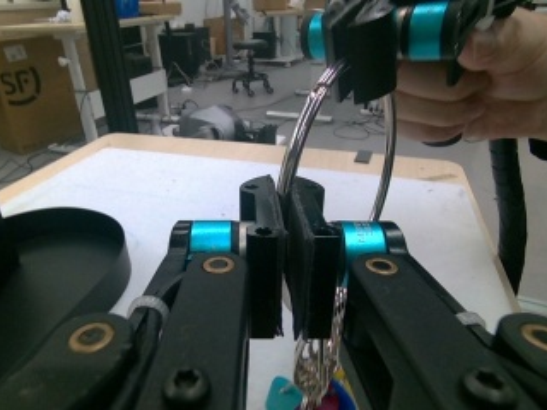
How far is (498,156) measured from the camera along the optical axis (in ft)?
0.979

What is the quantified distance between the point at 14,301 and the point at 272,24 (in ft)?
13.552

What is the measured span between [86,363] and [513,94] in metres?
0.231

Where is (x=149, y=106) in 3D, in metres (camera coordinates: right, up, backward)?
(-0.936, 0.741, -2.731)

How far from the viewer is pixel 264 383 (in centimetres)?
21.9

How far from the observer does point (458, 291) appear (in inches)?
11.48

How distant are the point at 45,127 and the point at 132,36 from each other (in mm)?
874

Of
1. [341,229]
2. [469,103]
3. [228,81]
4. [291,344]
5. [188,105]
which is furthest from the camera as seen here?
[228,81]

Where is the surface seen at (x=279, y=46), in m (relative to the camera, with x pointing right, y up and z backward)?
(0.058, 1.721, -4.044)

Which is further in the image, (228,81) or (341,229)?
(228,81)

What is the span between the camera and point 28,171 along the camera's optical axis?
1.951 m

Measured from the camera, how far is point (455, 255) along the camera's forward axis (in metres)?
0.329

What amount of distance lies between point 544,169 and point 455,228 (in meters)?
2.219

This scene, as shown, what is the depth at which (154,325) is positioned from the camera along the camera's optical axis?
0.208ft

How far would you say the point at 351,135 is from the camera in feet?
8.208

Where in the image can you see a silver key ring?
(329, 110)

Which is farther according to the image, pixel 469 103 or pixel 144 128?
pixel 144 128

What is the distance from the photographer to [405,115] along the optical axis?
199 millimetres
